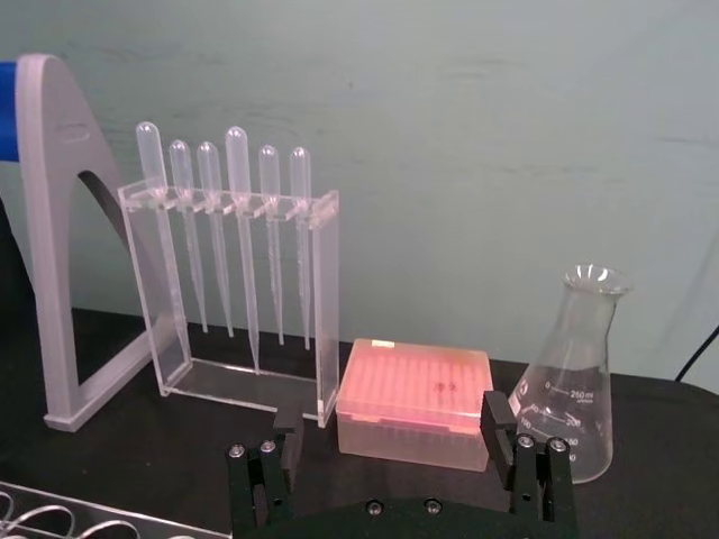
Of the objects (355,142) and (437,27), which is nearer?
(437,27)

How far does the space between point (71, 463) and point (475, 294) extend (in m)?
0.614

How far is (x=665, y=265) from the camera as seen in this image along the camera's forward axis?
2.259 feet

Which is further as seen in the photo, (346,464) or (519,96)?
(519,96)

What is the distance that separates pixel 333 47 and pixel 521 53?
260mm

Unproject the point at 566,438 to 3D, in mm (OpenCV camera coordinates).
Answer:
(143, 115, 301)

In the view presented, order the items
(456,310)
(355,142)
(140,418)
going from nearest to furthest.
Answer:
(140,418) < (355,142) < (456,310)

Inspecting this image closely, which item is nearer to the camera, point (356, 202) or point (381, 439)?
point (381, 439)

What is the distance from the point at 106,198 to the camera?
0.369 m

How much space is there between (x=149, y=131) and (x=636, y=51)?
1.968 feet

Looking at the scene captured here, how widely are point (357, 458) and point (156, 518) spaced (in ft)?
0.468

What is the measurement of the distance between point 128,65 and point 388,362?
25.39 inches

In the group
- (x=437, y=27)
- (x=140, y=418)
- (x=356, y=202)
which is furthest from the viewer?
(x=356, y=202)

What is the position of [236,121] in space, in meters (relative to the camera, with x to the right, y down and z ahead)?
(-0.193, -0.236, 0.698)

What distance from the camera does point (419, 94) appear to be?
63.6 cm

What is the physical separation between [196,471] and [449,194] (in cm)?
52.8

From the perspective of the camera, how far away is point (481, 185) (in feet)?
2.235

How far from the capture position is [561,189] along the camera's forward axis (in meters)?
0.664

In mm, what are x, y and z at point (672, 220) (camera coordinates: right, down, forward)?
(470, -75, 656)

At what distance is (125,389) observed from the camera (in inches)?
15.81

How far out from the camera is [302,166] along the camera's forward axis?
297mm

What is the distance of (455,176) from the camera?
2.235ft

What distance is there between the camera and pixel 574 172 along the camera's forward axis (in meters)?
0.649
